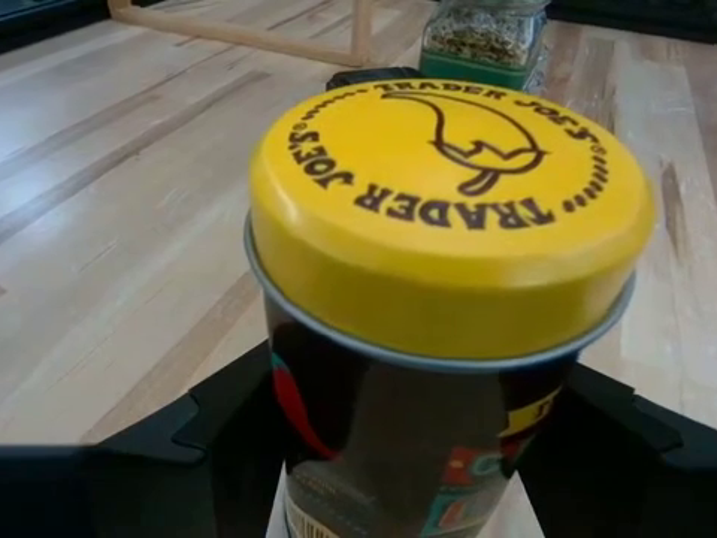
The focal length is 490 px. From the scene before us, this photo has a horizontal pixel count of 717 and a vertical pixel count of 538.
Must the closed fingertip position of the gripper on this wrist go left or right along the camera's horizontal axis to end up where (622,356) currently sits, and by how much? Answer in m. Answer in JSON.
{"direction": "right", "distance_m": 0.090}

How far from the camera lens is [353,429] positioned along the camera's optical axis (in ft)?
0.225

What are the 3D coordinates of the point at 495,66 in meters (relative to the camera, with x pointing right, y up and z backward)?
(0.051, 0.076, -0.185)

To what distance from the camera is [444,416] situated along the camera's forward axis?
62 millimetres

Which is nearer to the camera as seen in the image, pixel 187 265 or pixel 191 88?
pixel 187 265

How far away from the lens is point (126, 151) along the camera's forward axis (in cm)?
27.2

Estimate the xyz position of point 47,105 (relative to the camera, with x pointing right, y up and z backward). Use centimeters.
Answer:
(-20.7, 10.9, -31.1)

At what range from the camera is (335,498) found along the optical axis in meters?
0.083

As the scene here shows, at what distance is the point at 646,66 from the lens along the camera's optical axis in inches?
16.28

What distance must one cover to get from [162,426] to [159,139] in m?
0.259

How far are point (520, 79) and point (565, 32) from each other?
359 mm

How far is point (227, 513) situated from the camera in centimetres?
6.7

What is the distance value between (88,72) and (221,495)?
388 millimetres

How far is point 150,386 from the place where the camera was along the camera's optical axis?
15.6cm

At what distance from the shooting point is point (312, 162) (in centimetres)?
6.0

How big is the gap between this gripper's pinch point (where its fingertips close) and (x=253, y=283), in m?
0.100

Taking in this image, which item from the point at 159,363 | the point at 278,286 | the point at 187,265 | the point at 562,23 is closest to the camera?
the point at 278,286

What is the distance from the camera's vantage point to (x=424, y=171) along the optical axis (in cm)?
6.0

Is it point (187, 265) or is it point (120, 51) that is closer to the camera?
point (187, 265)

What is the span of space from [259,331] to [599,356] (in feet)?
0.405

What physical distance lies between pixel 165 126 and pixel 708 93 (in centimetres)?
39.2

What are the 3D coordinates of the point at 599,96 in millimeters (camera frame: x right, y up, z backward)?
(176, 126, -362)

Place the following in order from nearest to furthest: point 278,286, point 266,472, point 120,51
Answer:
point 278,286 → point 266,472 → point 120,51

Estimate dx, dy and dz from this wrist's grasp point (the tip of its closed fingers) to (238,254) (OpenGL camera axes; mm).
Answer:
(-57, 27, -99)

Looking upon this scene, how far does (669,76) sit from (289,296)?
452 mm

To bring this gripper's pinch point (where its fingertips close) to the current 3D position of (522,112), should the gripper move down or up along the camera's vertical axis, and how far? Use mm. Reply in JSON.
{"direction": "up", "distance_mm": 43}
